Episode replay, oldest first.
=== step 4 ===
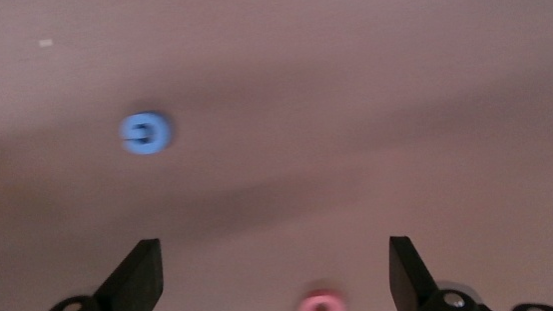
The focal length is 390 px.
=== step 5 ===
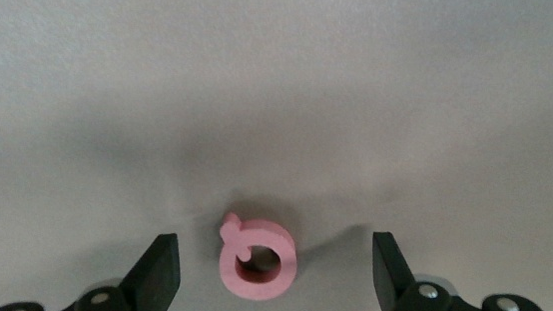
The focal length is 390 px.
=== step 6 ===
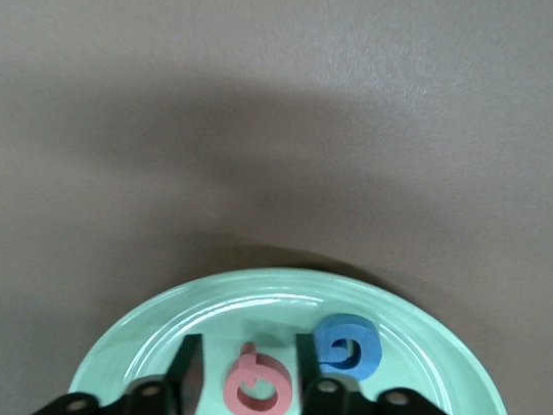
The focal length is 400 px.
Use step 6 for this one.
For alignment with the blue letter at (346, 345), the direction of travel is right.
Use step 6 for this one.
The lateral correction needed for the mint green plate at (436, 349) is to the right.
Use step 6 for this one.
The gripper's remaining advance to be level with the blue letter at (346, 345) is 0.011 m.
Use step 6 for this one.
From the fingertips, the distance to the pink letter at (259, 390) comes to 0.035 m.
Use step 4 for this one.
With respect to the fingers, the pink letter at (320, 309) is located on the right.
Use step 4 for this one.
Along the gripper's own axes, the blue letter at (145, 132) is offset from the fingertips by 0.101 m to the left, 0.025 m up and 0.122 m forward.
